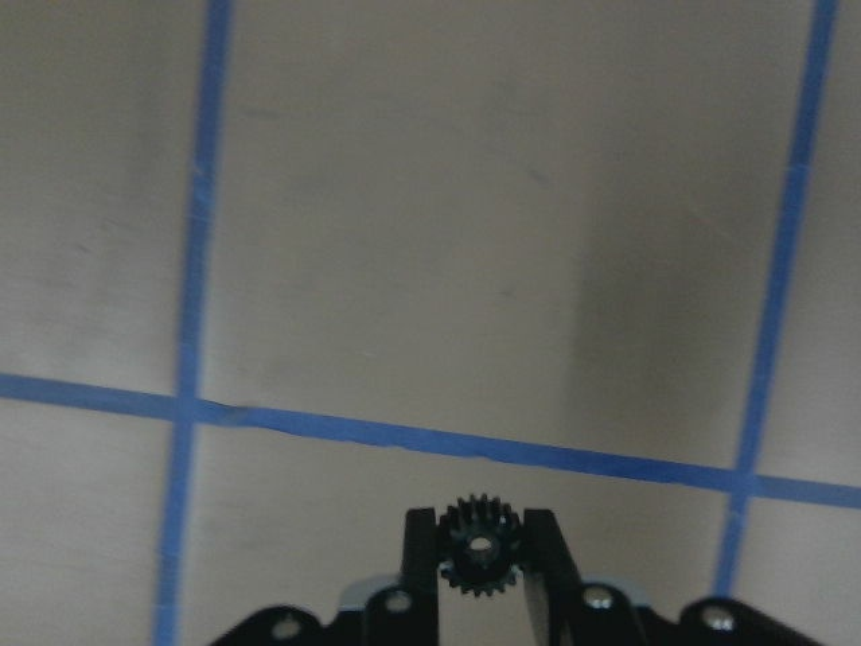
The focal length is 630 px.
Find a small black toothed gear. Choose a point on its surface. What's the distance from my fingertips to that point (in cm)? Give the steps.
Where the fingertips would meet: at (479, 548), depth ~ 16.0 cm
Small black toothed gear: at (479, 528), depth ~ 14.6 cm
Ahead = object depth - fingertip depth = 14.6 - 16.0 = -1.4 cm
Right of the fingertips ~ -0.1 cm
Down from the fingertips ~ -1.0 cm
Straight-line distance = sqrt(ahead**2 + right**2 + down**2) = sqrt((-1.4)**2 + (-0.1)**2 + (-1.0)**2) = 1.7 cm
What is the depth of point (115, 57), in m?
0.244
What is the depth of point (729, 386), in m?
0.272
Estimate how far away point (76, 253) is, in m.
0.251
